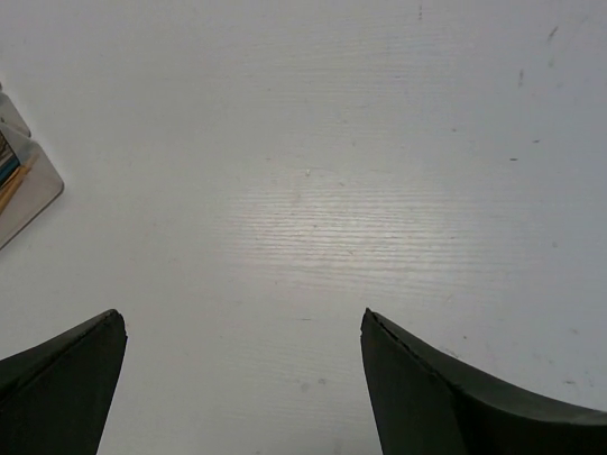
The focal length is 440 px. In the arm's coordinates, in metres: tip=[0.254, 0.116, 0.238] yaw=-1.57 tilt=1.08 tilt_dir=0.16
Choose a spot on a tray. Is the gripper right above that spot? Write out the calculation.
Tray: at (45, 199)
Spot straight below the gripper: (329, 338)
Gap right in the image ≈ -0.293 m
Gap up in the image ≈ 0.142 m
Image right, in the arm's axes = (cos(yaw), sin(yaw)) = (cos(-1.57), sin(-1.57)) = (0.001, -1.000)
Image up, in the arm's axes = (-sin(yaw), cos(yaw)) = (1.000, 0.001)
Move = gap right × image right + gap up × image up = -0.293 × (0.001, -1.000) + 0.142 × (1.000, 0.001) = (0.142, 0.293) m
New position = tip + move = (0.254, 0.116) + (0.142, 0.293) = (0.396, 0.409) m
Length of the move = √(0.142² + 0.293²) = 0.326 m
Lined up (within 0.02 m)? 0.326 ≥ 0.02, so no
